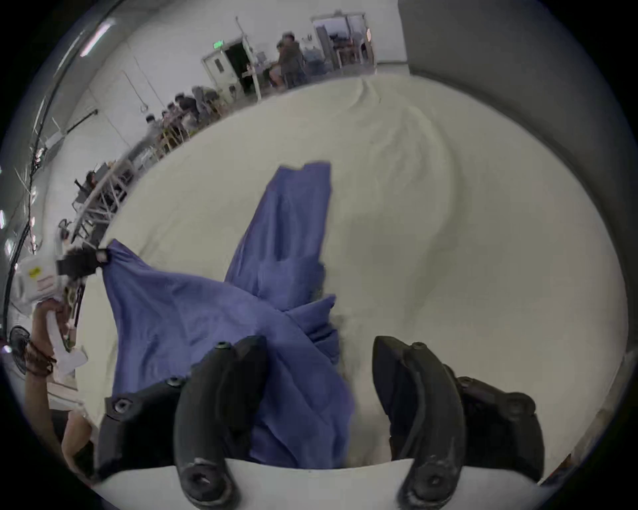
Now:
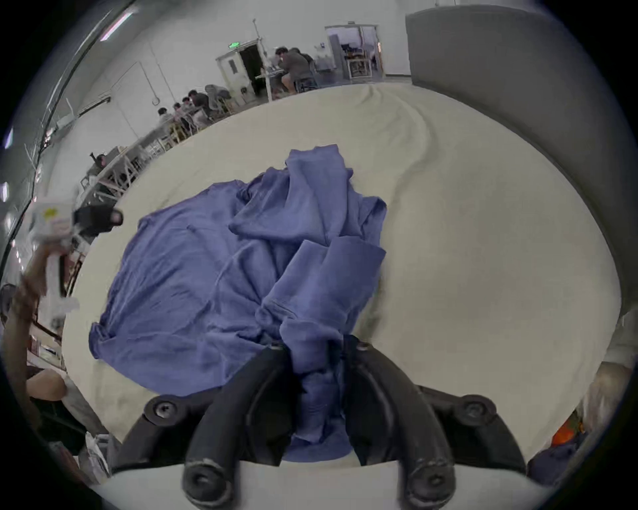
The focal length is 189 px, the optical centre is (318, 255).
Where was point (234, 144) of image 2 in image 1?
[204, 175]
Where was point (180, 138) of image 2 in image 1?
[171, 145]
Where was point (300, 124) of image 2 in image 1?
[278, 144]
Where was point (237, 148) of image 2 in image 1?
[206, 185]
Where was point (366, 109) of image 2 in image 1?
[362, 114]
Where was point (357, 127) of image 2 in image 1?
[352, 148]
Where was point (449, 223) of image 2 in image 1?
[472, 354]
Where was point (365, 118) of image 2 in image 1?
[361, 130]
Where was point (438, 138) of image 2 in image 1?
[464, 167]
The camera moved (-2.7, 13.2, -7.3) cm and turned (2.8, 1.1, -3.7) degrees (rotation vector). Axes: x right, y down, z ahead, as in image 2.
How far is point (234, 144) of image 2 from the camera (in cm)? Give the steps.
Match in image 1: (204, 175)
Lens distortion: too large to triangulate
Estimated depth ≈ 46.2 cm
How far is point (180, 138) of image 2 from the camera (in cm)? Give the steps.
Match in image 1: (171, 145)
Lens distortion: too large to triangulate
Estimated depth ≈ 321.1 cm
